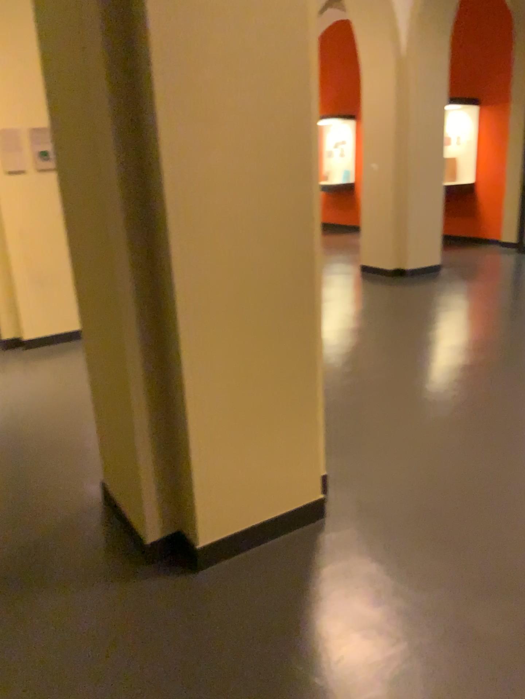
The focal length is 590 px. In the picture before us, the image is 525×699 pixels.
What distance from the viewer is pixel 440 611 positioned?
186 cm

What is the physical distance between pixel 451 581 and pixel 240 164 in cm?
154

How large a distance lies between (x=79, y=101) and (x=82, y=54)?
0.12m

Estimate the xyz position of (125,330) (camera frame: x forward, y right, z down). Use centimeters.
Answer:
(191, -44, -4)

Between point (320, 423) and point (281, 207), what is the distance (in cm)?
85

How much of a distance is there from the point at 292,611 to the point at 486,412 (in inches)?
73.3

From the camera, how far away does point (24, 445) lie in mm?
3154

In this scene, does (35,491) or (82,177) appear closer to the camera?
(82,177)

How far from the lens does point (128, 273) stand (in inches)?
73.0

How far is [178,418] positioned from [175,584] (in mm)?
597

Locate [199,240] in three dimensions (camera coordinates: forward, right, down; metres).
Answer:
(1.83, -0.19, -0.32)

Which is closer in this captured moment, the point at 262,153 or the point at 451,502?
the point at 262,153

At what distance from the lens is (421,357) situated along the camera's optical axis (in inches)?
163

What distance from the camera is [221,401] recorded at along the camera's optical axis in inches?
78.8

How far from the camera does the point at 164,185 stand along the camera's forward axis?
173 centimetres

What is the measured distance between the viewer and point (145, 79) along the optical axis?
1.65 m

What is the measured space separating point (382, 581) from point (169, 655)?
0.74 metres

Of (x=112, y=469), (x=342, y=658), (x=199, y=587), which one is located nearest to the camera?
(x=342, y=658)

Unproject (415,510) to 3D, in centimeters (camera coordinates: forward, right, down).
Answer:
(239, 63, 69)

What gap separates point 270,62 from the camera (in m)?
1.83

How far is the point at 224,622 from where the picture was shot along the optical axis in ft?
6.10

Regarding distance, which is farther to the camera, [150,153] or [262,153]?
[262,153]

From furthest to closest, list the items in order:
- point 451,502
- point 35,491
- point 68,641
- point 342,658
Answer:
point 35,491
point 451,502
point 68,641
point 342,658
